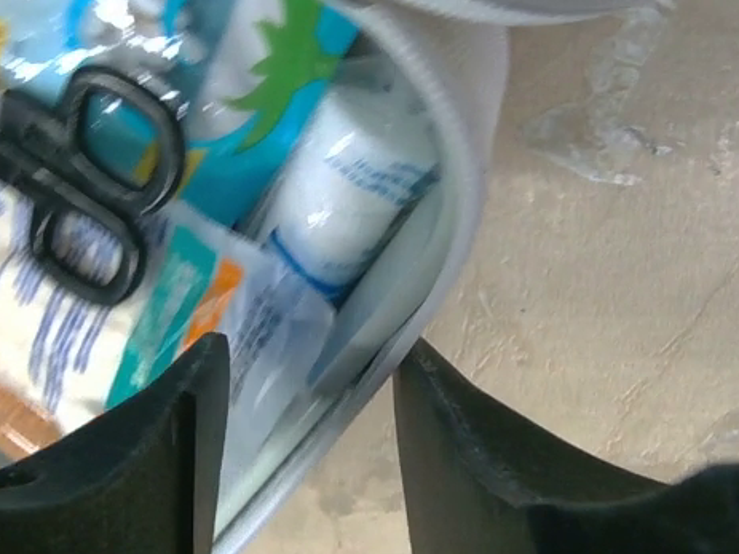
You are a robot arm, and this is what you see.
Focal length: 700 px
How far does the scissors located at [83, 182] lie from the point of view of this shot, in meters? roughly 0.160 meters
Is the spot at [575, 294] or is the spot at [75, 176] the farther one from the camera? the spot at [575, 294]
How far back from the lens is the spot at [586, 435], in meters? roughly 0.231 meters
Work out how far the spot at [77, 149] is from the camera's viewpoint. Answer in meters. roughly 0.157 meters
